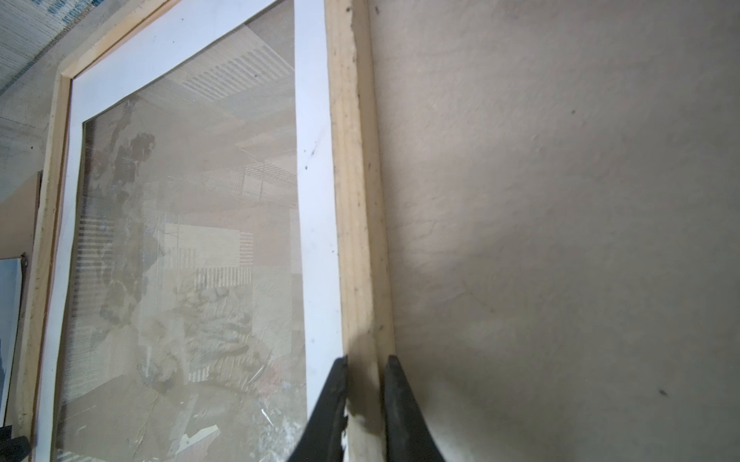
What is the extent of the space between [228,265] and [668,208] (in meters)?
0.19

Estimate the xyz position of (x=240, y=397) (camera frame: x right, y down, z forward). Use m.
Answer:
(-0.069, 0.087, 0.142)

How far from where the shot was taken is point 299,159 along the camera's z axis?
142 millimetres

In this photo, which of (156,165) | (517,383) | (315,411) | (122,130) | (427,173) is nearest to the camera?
(315,411)

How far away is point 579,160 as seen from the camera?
0.09m

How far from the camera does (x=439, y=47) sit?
0.12 meters

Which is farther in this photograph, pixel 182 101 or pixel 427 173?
pixel 182 101

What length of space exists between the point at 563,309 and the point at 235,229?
16.3 cm

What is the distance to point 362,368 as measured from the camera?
8.8 centimetres

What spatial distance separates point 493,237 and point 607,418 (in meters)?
0.06

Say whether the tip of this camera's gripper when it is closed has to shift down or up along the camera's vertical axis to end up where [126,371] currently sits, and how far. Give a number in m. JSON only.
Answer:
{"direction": "down", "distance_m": 0.048}

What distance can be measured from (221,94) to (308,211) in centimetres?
11.2

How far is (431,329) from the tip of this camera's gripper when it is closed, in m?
0.03

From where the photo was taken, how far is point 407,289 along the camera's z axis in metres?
0.11

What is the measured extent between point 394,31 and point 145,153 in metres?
0.21

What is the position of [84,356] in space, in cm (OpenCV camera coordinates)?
(-23.5, 10.0, 21.6)

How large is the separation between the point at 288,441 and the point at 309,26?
207 mm

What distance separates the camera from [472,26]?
11.1cm

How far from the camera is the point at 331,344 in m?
0.12

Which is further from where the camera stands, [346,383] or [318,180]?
[318,180]

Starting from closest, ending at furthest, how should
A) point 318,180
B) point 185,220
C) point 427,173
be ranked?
1. point 427,173
2. point 318,180
3. point 185,220

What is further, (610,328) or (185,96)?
(185,96)

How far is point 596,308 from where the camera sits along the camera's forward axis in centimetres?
8.4

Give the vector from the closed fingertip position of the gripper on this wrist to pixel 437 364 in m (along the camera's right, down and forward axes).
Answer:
(0.029, 0.000, 0.008)

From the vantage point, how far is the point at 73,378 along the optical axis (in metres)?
0.22

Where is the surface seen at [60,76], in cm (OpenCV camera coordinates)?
(-36.2, -16.9, 30.7)

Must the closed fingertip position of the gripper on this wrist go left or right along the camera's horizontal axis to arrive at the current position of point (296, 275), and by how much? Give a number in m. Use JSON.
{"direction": "left", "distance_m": 0.035}
